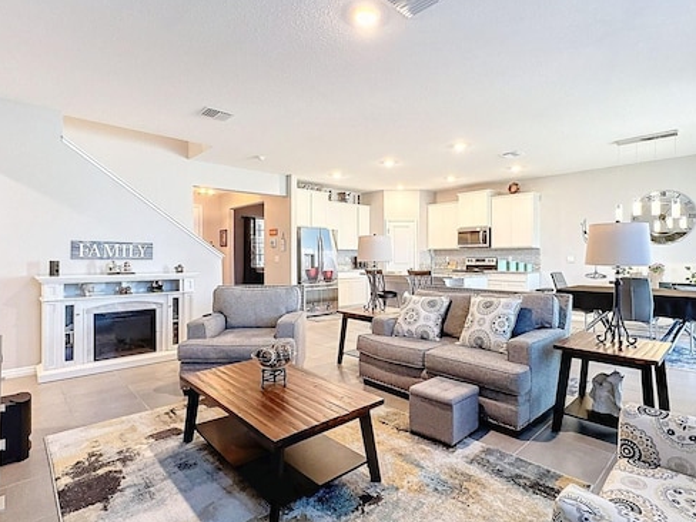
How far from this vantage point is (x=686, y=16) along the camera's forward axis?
224 cm

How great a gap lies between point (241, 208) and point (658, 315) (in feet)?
25.1

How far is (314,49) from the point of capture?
2.84 meters

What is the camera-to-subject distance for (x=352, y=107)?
394 cm

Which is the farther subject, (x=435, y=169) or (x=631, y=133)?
(x=435, y=169)

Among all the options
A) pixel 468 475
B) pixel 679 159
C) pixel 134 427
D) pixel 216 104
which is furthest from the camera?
pixel 679 159

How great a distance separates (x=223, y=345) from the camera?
352 cm

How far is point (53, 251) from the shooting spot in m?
4.48

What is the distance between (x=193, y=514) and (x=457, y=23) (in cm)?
307

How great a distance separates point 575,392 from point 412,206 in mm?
6056

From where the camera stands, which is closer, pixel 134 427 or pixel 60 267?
pixel 134 427

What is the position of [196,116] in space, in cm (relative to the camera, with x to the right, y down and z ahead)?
(-155, -151, 432)

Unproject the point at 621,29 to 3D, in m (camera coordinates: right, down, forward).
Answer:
(1.75, -1.48, 2.40)

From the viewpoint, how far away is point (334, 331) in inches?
253

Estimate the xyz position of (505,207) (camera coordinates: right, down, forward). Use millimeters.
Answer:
(3137, -1060, 7672)

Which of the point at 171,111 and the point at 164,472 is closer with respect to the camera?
the point at 164,472

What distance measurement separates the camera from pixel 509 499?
199 cm

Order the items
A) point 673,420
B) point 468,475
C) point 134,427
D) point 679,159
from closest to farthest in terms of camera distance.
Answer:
point 673,420 < point 468,475 < point 134,427 < point 679,159

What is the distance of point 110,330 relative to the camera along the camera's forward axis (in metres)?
4.61

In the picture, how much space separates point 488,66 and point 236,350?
306 centimetres

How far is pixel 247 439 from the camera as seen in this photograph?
245 cm

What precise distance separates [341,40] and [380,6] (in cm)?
45

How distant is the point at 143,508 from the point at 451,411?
1.74 metres
